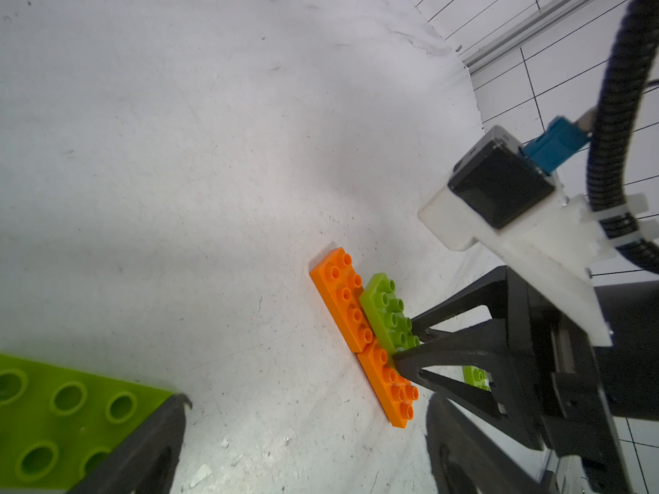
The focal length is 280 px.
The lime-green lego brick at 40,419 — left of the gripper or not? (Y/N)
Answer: Y.
